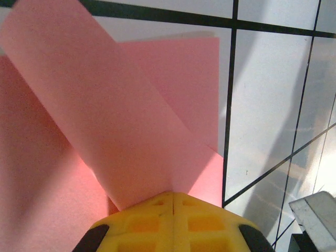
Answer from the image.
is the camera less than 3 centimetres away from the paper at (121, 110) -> No.
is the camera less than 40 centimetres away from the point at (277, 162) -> Yes.
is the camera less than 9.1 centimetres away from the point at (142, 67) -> Yes.
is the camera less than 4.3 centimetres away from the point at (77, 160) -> No.
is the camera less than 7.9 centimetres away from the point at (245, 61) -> No.
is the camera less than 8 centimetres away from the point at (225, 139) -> No.
